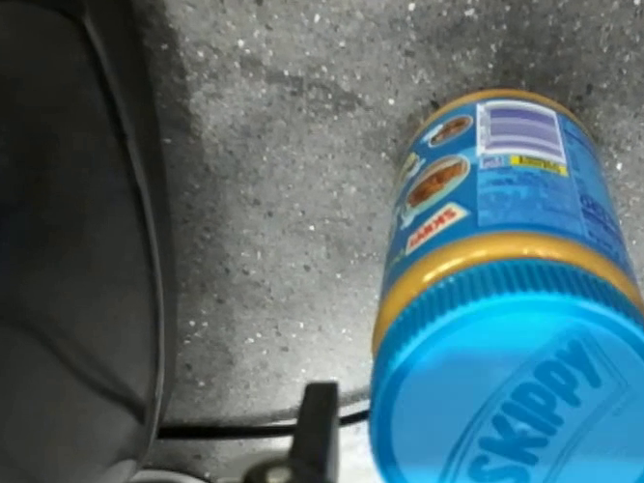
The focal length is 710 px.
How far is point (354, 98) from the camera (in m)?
0.251
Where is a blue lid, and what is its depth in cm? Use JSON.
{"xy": [525, 426], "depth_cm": 16.5}
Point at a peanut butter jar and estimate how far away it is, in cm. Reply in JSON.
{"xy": [512, 176], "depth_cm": 19.3}
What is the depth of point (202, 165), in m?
0.274
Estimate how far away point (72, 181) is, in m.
0.208
